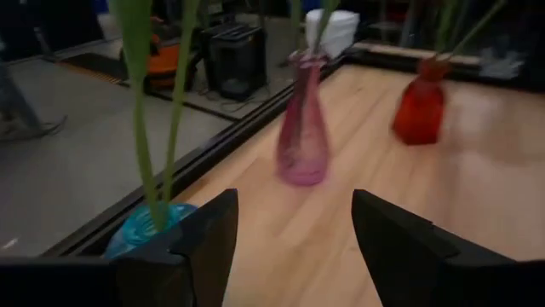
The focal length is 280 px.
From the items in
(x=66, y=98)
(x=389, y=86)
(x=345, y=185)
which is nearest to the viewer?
(x=345, y=185)

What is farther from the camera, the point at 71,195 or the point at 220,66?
the point at 220,66

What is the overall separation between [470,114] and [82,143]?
223.2 cm

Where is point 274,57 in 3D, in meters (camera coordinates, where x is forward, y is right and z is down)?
(3.184, 0.004, -1.137)

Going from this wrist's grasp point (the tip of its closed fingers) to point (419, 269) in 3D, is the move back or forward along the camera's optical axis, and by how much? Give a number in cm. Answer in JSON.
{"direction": "back", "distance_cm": 4.4}

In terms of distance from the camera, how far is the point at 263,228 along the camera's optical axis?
29.5 centimetres

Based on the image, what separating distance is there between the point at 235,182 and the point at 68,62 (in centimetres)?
397.7

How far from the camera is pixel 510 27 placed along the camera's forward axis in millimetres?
546

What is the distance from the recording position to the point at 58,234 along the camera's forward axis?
1.33 meters

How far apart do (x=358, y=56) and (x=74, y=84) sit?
310.0 cm

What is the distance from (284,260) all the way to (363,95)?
0.38 meters

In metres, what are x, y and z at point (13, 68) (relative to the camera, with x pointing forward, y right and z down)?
(3.175, -3.038, -1.014)

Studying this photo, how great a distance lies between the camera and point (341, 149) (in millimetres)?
400

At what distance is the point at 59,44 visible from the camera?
140.07 inches

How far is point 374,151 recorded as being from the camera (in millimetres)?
392

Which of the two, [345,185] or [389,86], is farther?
[389,86]

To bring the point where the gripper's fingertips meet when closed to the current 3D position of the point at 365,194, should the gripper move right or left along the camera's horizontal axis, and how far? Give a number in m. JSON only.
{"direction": "right", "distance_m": 0.023}

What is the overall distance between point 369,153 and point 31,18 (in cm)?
450.3

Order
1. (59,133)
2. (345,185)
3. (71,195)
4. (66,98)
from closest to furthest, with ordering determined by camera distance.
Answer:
(345,185), (71,195), (59,133), (66,98)

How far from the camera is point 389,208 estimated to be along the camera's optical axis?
87 mm

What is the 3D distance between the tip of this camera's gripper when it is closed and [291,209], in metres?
0.21

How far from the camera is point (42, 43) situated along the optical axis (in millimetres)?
3421

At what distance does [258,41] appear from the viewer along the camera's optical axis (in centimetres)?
230.7

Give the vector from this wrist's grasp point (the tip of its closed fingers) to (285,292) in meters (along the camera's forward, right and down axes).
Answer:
(0.130, 0.000, 0.100)

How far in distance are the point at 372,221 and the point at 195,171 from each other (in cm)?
29.9

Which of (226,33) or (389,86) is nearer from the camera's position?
(389,86)

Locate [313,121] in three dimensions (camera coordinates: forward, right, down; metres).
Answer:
(0.310, 0.044, -0.039)
